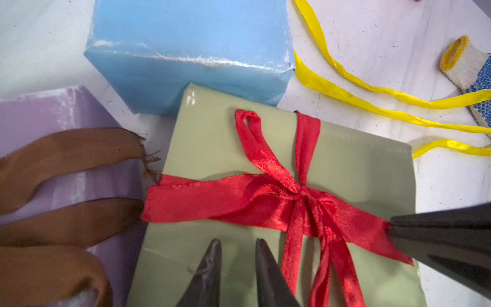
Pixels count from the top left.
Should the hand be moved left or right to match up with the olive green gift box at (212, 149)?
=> left
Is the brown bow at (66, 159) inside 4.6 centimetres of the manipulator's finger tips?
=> Nope
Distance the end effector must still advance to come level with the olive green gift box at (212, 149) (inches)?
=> 1.4
